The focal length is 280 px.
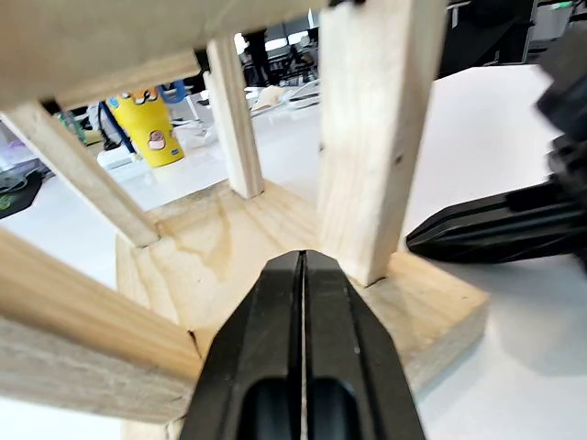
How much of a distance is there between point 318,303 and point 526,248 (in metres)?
0.121

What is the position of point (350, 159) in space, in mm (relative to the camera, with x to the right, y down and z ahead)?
(18, -28, 98)

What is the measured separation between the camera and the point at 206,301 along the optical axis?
0.139 meters

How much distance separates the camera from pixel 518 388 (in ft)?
0.332

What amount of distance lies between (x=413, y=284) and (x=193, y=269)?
0.120 m

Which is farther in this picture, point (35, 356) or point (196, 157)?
point (196, 157)

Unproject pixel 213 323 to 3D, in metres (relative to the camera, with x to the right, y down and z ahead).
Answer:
(-0.039, 0.038, 0.126)

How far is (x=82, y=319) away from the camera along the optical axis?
0.072m

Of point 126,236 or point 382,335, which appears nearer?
point 382,335

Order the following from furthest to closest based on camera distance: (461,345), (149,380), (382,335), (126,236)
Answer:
(126,236), (461,345), (149,380), (382,335)

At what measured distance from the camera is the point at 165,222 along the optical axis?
0.761 feet

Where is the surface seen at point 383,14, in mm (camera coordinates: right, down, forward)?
(21, -57, 70)

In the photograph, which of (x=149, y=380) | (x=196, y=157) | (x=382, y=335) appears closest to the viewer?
(x=382, y=335)

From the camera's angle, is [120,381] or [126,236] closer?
[120,381]

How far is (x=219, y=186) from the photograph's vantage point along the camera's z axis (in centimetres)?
26.8

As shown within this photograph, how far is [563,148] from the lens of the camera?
0.378 feet

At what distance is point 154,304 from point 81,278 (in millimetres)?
68

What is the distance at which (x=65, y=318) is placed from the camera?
6.7cm

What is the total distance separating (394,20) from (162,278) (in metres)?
0.164

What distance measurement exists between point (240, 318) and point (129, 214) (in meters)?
0.172

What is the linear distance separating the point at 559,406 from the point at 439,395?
38mm

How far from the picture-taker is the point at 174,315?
13.5 centimetres

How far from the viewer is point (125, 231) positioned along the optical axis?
7.84 inches
